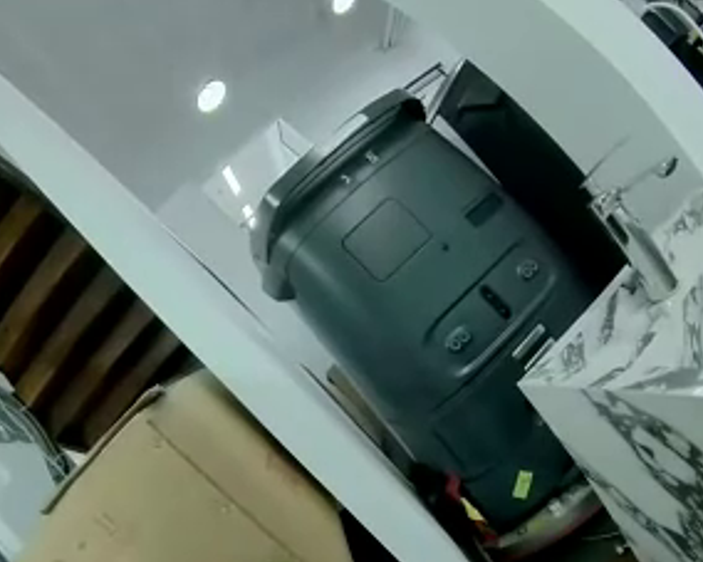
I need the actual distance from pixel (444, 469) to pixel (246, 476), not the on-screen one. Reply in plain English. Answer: Measured point to point, pixel (444, 469) and pixel (246, 476) are 530 millimetres apart.
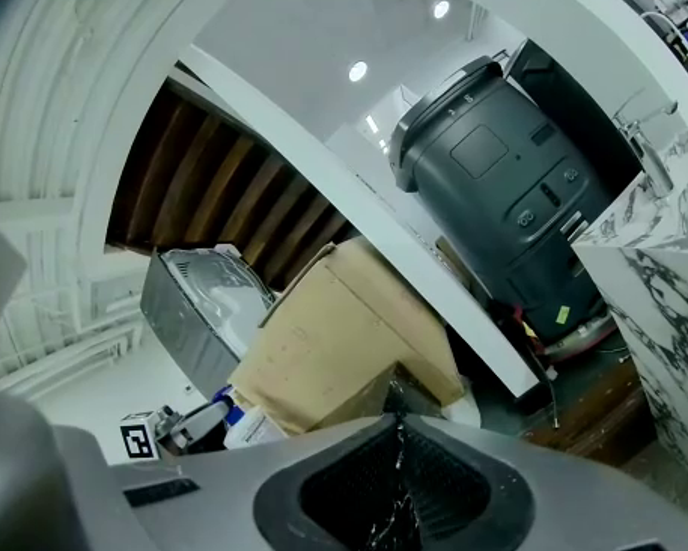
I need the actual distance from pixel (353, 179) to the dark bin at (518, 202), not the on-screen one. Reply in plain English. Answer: Measured point to point, pixel (353, 179) and the dark bin at (518, 202) are 509 millimetres apart.
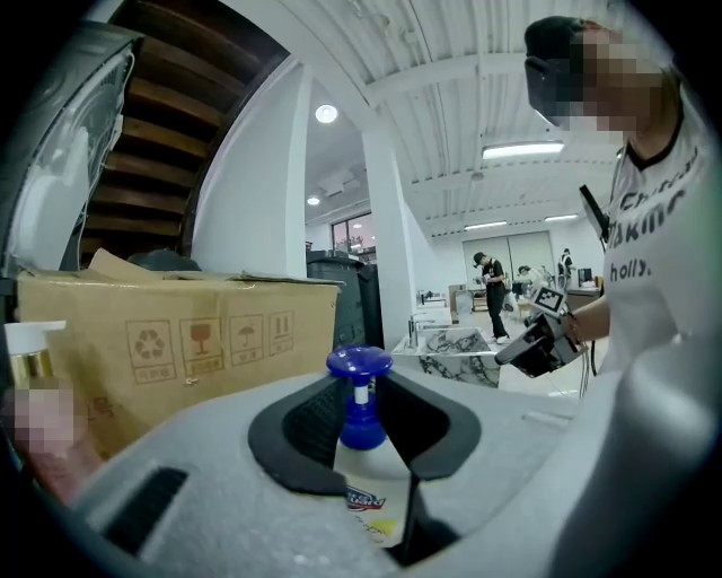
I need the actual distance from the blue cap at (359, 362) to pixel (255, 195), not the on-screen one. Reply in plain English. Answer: Measured point to point, the blue cap at (359, 362) and pixel (255, 195) are 913 millimetres apart.
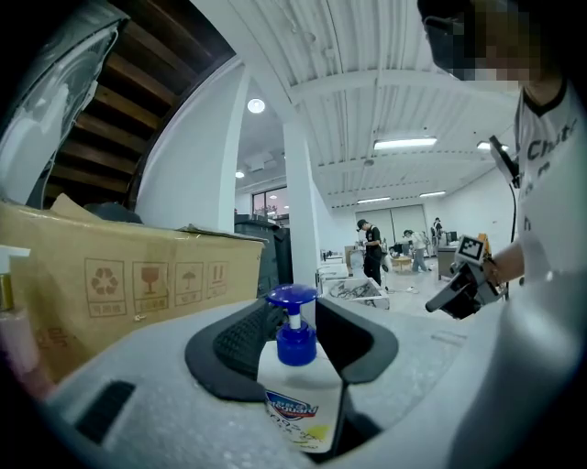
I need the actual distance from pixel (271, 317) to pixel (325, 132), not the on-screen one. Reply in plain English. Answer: Measured point to point, pixel (271, 317) and pixel (325, 132) are 2667 millimetres apart.
